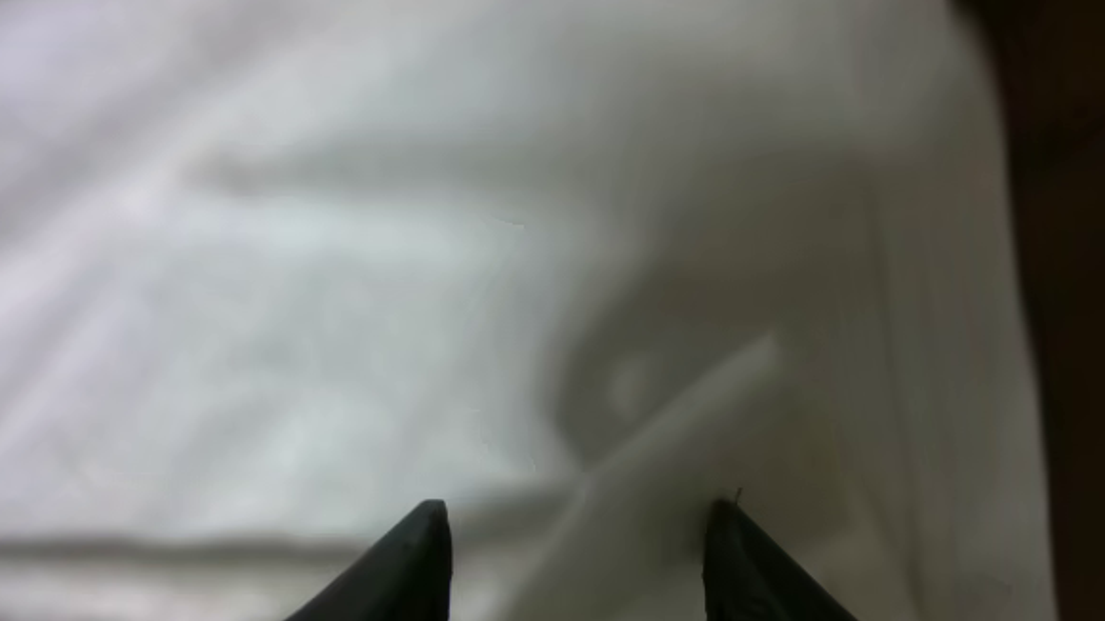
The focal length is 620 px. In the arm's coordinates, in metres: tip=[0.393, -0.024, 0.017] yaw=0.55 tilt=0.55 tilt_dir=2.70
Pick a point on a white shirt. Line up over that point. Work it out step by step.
White shirt: pixel (450, 271)
Where the gripper would land: (625, 505)
Offset right in the image ≈ -0.040 m
Offset up in the image ≈ 0.048 m
Image right, in the arm's axes = (cos(yaw), sin(yaw)) = (cos(0.55), sin(0.55)) = (0.853, 0.523)
Image up, in the arm's axes = (-sin(yaw), cos(yaw)) = (-0.523, 0.853)
Move = offset right * image right + offset up * image up = -0.040 * (0.853, 0.523) + 0.048 * (-0.523, 0.853) = (-0.059, 0.020) m
Target = tip + move = (0.393, -0.024) + (-0.059, 0.020) = (0.334, -0.004) m
Length of the move = sqrt((-0.059)^2 + 0.020^2) = 0.062 m
Lined up before moving (within 0.02 m)? 0.062 >= 0.02, so no
